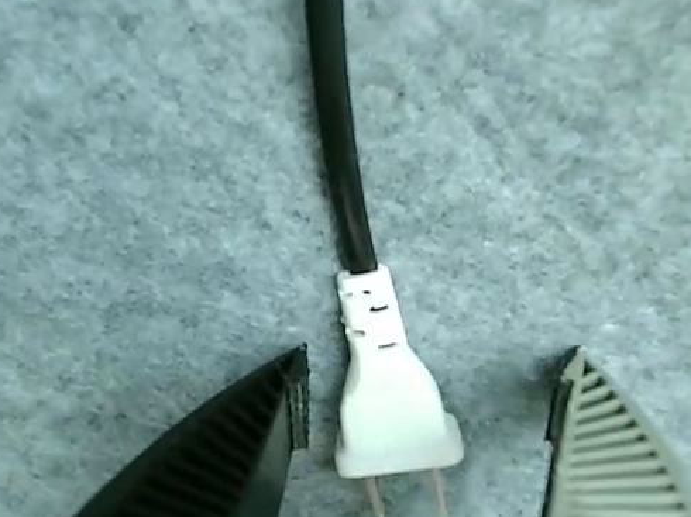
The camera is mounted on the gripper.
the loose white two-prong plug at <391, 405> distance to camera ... 4.9 in
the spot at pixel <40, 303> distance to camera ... 4.8 in
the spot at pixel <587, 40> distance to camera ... 4.1 in
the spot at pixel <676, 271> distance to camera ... 4.7 in
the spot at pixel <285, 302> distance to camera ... 4.7 in
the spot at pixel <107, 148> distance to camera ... 4.3 in
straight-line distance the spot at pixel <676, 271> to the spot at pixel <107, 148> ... 4.1 in
